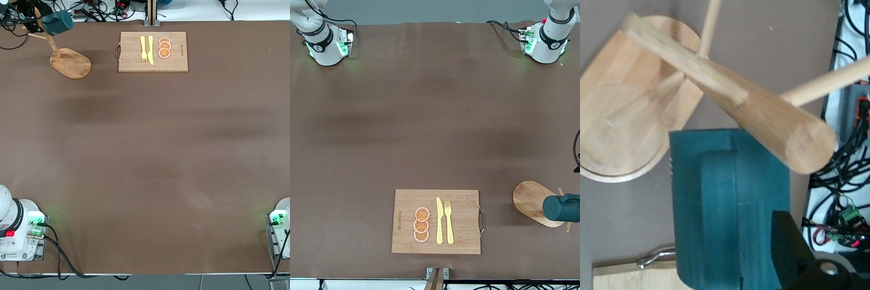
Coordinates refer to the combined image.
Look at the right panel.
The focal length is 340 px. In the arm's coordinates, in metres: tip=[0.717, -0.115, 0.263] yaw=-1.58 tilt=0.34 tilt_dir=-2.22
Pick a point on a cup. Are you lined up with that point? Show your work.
Cup: pixel (728, 213)
Going straight down, the gripper lands at: (622, 95)
Offset right in the picture: about 0.032 m
Offset up in the picture: about 0.000 m
Picture right, in the arm's axes = (cos(yaw), sin(yaw)) = (cos(-1.58), sin(-1.58)) = (-0.009, -1.000)
Picture up, in the arm's axes = (-sin(yaw), cos(yaw)) = (1.000, -0.009)
Move = offset right * picture right + offset up * picture up = 0.032 * (-0.009, -1.000) + 0.000 * (1.000, -0.009) = (0.000, -0.032) m
New position = tip + move = (0.717, -0.115) + (0.000, -0.032) = (0.717, -0.147) m
Length of the move = sqrt(0.000^2 + (-0.032)^2) = 0.032 m
Lined up (within 0.02 m)? 0.032 >= 0.02, so no
